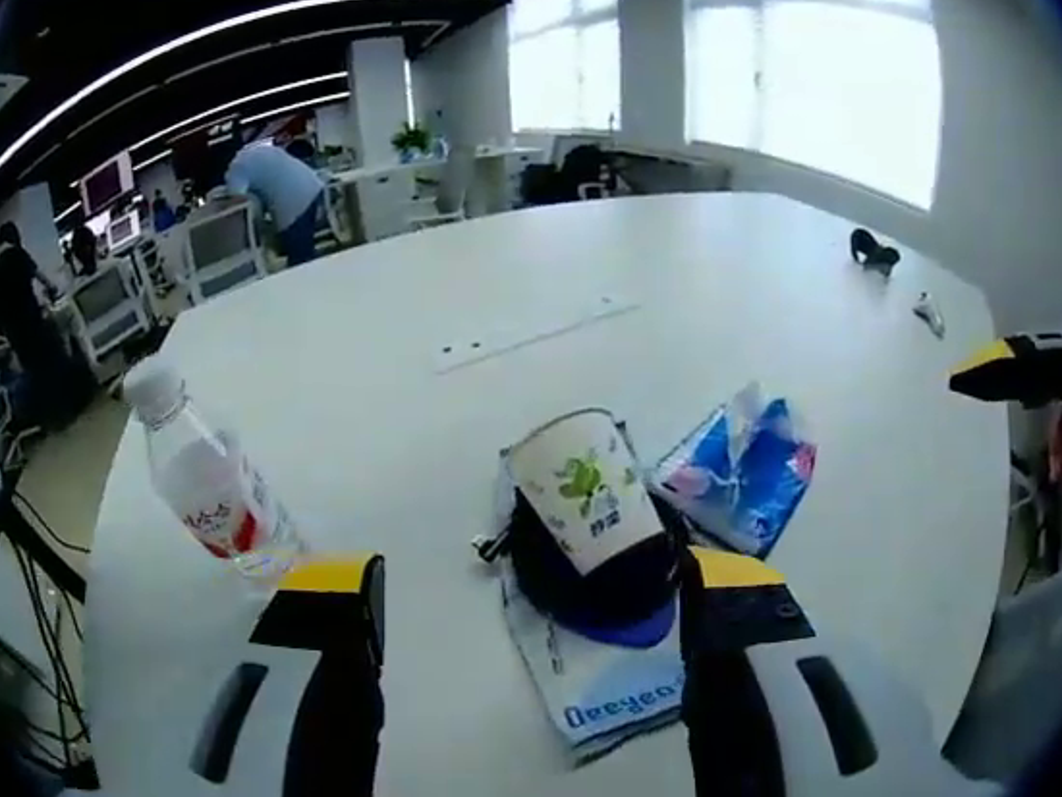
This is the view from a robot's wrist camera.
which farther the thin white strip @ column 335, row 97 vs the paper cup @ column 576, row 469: the thin white strip
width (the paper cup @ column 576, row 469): 6 centimeters
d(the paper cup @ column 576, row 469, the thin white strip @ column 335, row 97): 639 centimeters
